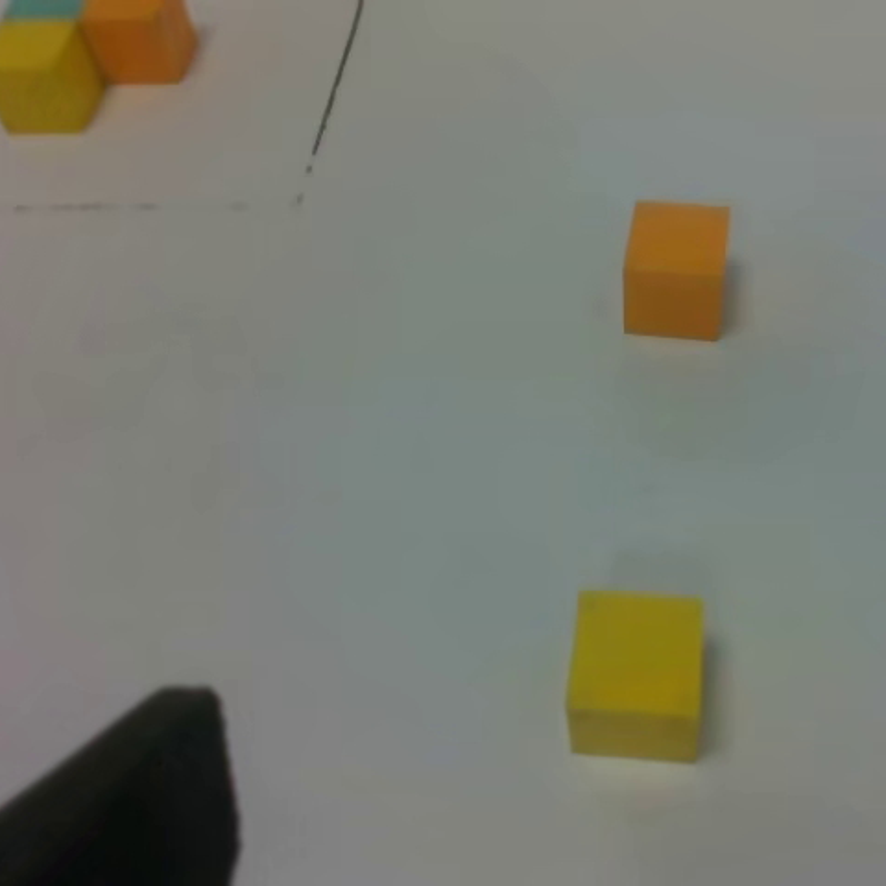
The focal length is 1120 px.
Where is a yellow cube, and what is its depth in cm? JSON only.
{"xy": [635, 674], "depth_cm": 28.8}
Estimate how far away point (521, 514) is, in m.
0.35
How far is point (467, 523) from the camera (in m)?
0.35
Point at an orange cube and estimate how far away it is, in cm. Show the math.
Position in the image: (678, 270)
Endpoints: (669, 336), (680, 203)
Size in pixels = √((680 - 669)² + (336 - 203)²) = 133 px
True size ≈ 4.6 cm
Distance from the camera = focal length × true size / size in pixels = 1120 × 4.6 / 133 = 38.7 cm
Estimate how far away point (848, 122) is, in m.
0.47
